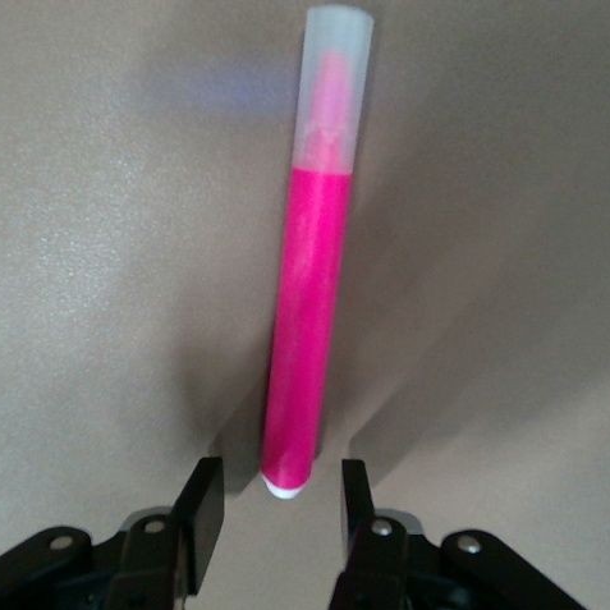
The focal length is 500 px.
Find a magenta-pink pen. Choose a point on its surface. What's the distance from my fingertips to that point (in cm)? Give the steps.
Where the fingertips would meet: at (285, 489), depth ≈ 16.4 cm
Magenta-pink pen: at (338, 31), depth ≈ 11.0 cm
Forward = object depth - fingertip depth = 11.0 - 16.4 = -5.4 cm
Right of the fingertips ≈ 1.5 cm
Down from the fingertips ≈ -12.2 cm
Straight-line distance = √(forward² + right² + down²) = √((-5.4)² + 1.5² + (-12.2)²) = 13.4 cm
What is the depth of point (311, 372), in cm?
13.7
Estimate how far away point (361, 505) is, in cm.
12.9
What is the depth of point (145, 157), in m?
0.13
